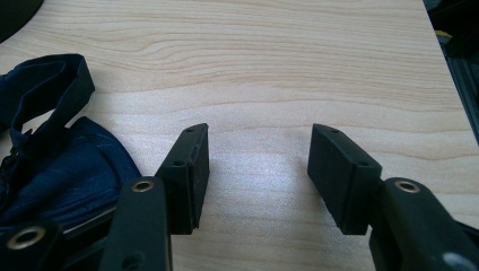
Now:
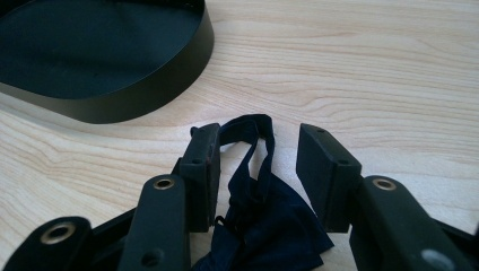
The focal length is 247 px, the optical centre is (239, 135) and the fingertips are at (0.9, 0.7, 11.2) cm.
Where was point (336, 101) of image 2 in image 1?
[174, 43]
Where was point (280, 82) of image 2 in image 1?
[118, 30]
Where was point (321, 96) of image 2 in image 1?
[159, 40]
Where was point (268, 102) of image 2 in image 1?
[101, 50]
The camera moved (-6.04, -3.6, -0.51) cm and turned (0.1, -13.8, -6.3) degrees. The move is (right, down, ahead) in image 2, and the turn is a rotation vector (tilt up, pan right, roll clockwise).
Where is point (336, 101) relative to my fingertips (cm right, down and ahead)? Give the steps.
Match in image 1: (174, 43)
Lens distortion: small
With the camera's turn undone = (174, 43) rotated by (-0.1, 13.8, 6.3) degrees = (245, 43)
Parallax in x = 245 − 336 = -91 px
Pixels from centre = 245 − 239 = 6 px
Depth = (focal length × move right − pixels from centre × move ahead) / parallax = (247 × (-6.04) − 6 × (-0.51)) / (-91) = (-1491.88 − (-3.06)) / (-91) = -1488.82 / (-91) = 16.4 cm
Right of the camera = (x − centre x) × depth / focal length = (336 − 239) × 16.4 / 247 = 6.4 cm
Down from the camera = (y − centre y) × depth / focal length = (101 − 135) × 16.4 / 247 = -2.3 cm
From the fingertips = (right, down, depth) − fingertips = (6.4, -2.3, 16.4) − (0.9, 0.7, 11.2) = (5.5, -3.0, 5.2) cm
Would closing now pinch that exact spot? no
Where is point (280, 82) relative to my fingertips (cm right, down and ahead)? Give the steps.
Match in image 1: (118, 30)
Lens distortion: small
With the camera's turn undone = (118, 30) rotated by (-0.1, 13.8, 6.3) degrees = (196, 30)
Parallax in x = 196 − 280 = -84 px
Pixels from centre = 196 − 239 = -43 px
Depth = (focal length × move right − pixels from centre × move ahead) / parallax = (247 × (-6.04) − (-43) × (-0.51)) / (-84) = (-1491.88 − 21.93) / (-84) = -1513.81 / (-84) = 18.0 cm
Right of the camera = (x − centre x) × depth / focal length = (280 − 239) × 18.0 / 247 = 3.0 cm
Down from the camera = (y − centre y) × depth / focal length = (82 − 135) × 18.0 / 247 = -3.9 cm
From the fingertips = (right, down, depth) − fingertips = (3.0, -3.9, 18.0) − (0.9, 0.7, 11.2) = (2.1, -4.6, 6.8) cm
Would closing now pinch that exact spot? no
